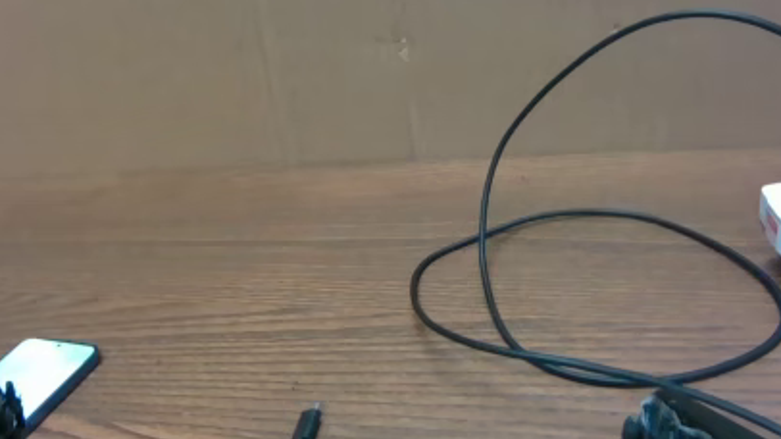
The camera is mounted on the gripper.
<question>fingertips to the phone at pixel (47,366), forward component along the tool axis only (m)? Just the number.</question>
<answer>0.269</answer>
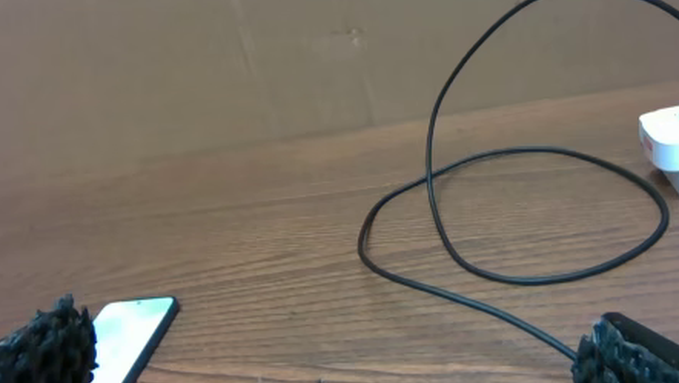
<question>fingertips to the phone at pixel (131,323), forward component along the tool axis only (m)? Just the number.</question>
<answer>0.237</answer>
